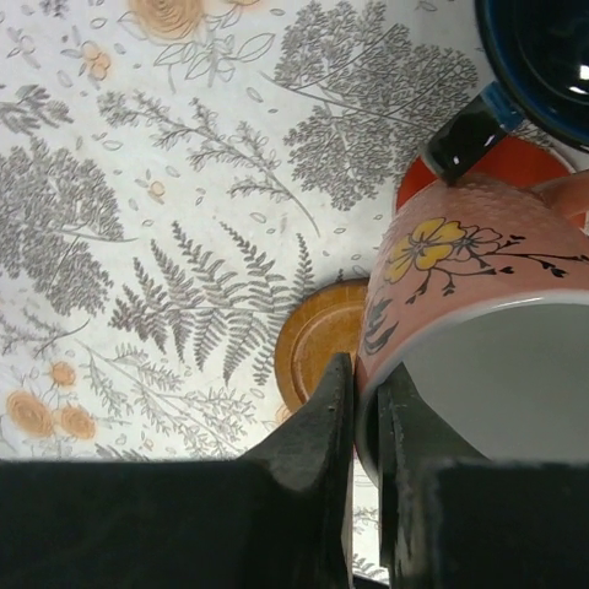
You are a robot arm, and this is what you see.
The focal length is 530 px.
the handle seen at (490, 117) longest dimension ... 30 millimeters
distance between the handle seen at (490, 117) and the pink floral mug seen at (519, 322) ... 67 millimeters
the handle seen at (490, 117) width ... 14 millimeters
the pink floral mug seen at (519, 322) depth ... 176 millimeters
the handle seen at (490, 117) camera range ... 150 millimeters
